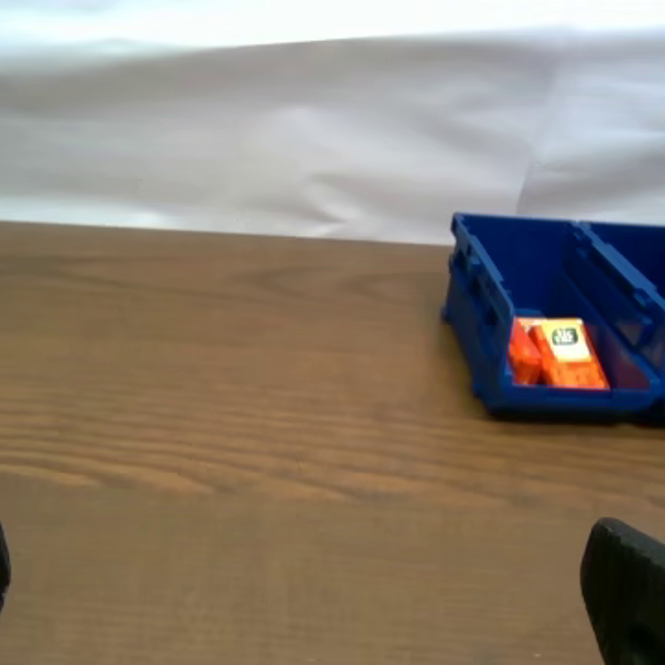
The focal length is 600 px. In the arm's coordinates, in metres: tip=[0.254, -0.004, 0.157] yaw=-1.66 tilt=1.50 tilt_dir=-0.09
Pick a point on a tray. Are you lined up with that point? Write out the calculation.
Tray: at (647, 399)
Going straight down, the gripper lands: below the image
Error right in the image ~ 0.213 m
Error up in the image ~ 0.236 m
Image right, in the arm's axes = (cos(yaw), sin(yaw)) = (cos(-1.66), sin(-1.66)) = (-0.089, -0.996)
Image up, in the arm's axes = (-sin(yaw), cos(yaw)) = (0.996, -0.089)
Move = error right * image right + error up * image up = 0.213 * (-0.089, -0.996) + 0.236 * (0.996, -0.089) = (0.216, -0.233) m
Goal = tip + move = (0.254, -0.004) + (0.216, -0.233) = (0.470, -0.237) m
Distance to move = sqrt(0.216**2 + (-0.233)**2) = 0.318 m
Lined up (within 0.02 m)? 0.318 >= 0.02, so no
